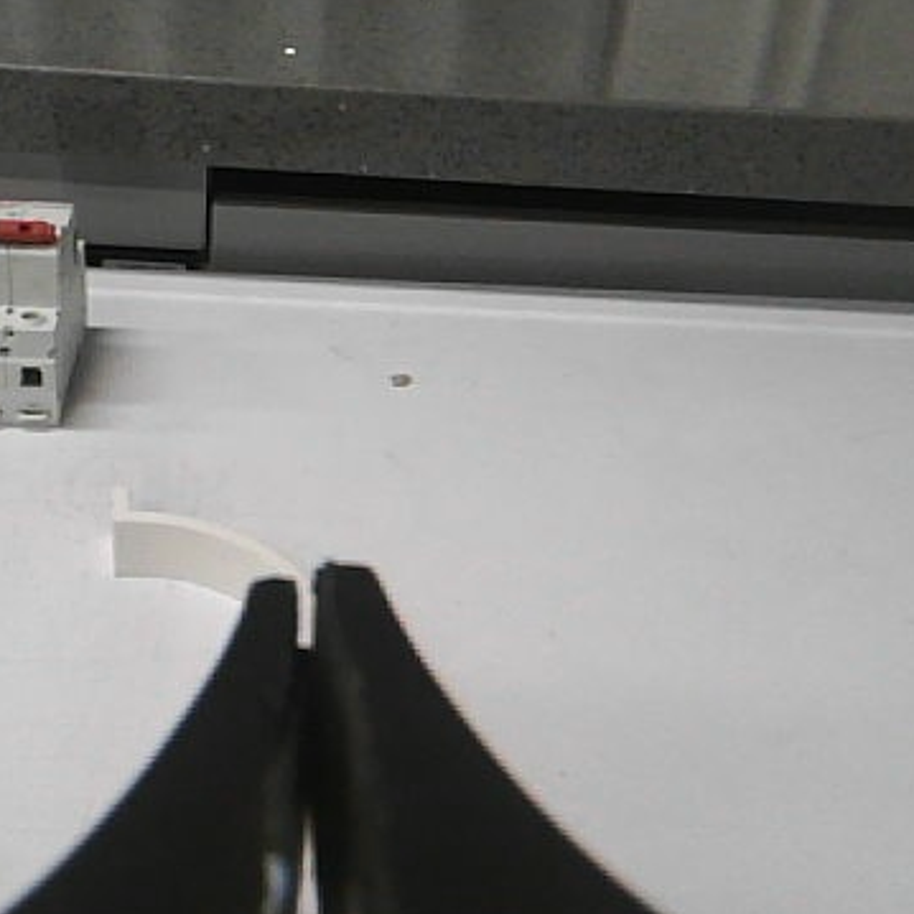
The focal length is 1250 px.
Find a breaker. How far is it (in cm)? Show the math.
Location: (21, 324)
Edges: (20, 202), (20, 426)
Apparent span = 426 - 202 = 224 px
True span: about 8.3 cm
Depth = focal length * true span / apparent span = 1250 * 8.3 / 224 = 46.3 cm
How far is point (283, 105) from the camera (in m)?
0.544
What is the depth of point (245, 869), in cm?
6.9
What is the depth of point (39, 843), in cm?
30.9
